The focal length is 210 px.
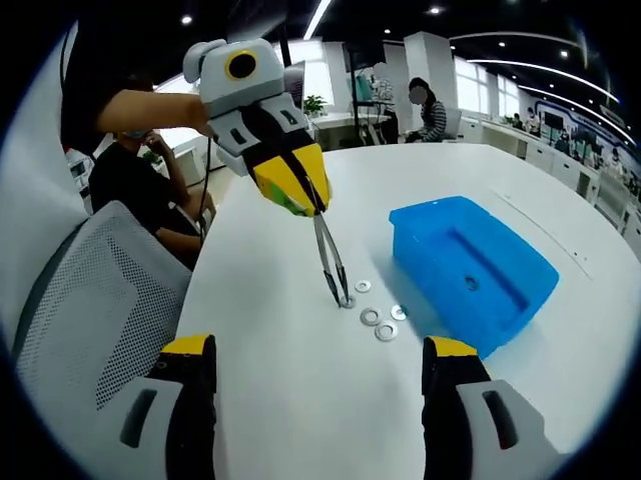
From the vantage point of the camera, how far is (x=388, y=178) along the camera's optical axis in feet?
1.392

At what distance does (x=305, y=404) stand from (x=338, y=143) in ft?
10.041

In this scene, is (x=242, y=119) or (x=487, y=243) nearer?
(x=242, y=119)

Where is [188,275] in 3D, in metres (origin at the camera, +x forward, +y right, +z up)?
(0.258, -0.191, -0.045)

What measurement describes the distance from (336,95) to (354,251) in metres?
4.458

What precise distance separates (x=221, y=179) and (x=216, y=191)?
0.627 metres

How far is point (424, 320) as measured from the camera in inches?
6.48

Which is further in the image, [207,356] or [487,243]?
[487,243]

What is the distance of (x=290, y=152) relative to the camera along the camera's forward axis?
138 millimetres

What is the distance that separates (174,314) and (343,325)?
21.4 cm

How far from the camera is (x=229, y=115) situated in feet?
0.483

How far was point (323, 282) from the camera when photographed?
0.721ft

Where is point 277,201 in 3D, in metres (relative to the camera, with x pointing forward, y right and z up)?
(0.139, -0.030, 0.029)

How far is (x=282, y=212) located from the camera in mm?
357

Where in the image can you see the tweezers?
(322, 239)

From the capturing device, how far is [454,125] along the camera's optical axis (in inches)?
62.80

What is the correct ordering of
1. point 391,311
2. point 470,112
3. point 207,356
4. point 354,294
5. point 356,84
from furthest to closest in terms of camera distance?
point 470,112 → point 356,84 → point 354,294 → point 391,311 → point 207,356

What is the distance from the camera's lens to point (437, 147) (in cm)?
65.3
